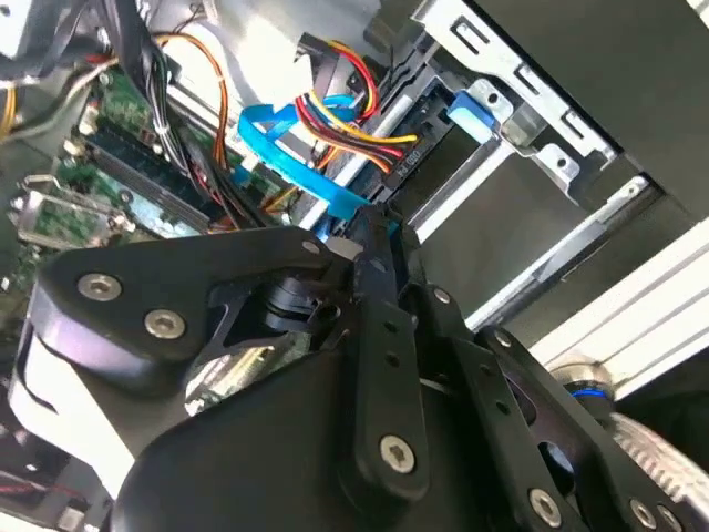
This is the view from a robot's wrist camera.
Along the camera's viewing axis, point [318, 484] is 6.1 centimetres out.
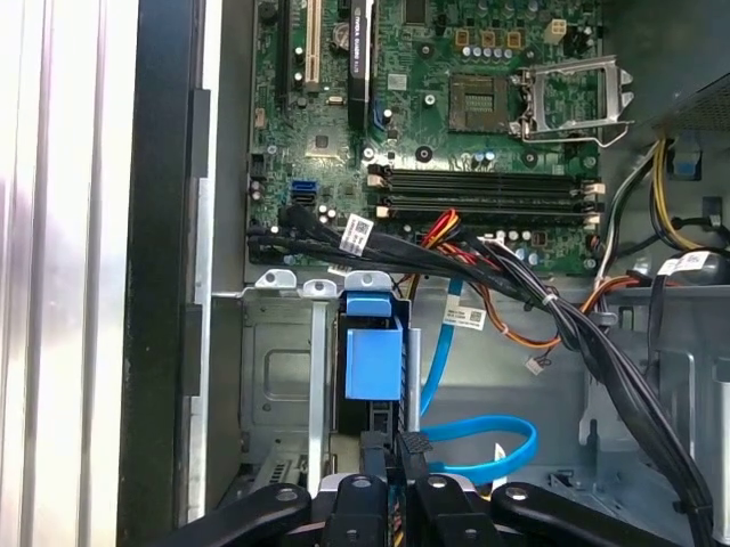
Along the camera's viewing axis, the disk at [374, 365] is 17.0 centimetres out.
